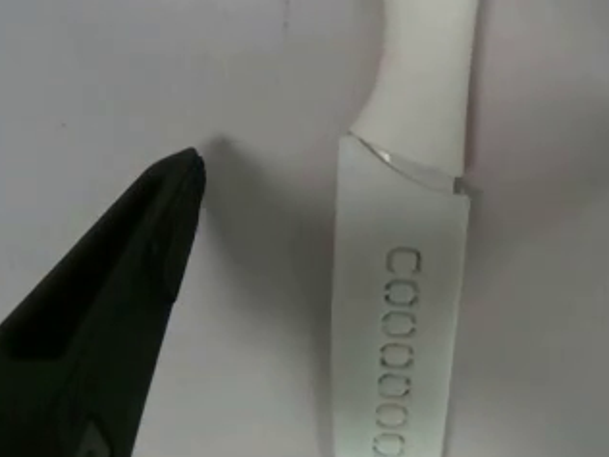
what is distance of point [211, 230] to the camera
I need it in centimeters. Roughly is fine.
Roughly 14 cm from the viewpoint.
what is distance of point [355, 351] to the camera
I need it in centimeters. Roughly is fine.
Roughly 14 cm from the viewpoint.
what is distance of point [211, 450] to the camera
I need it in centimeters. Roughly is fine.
Roughly 16 cm from the viewpoint.
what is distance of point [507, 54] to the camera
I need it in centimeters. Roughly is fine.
Roughly 12 cm from the viewpoint.
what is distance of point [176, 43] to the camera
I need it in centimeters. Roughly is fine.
Roughly 13 cm from the viewpoint.
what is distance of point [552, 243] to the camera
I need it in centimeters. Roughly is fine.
Roughly 13 cm from the viewpoint.
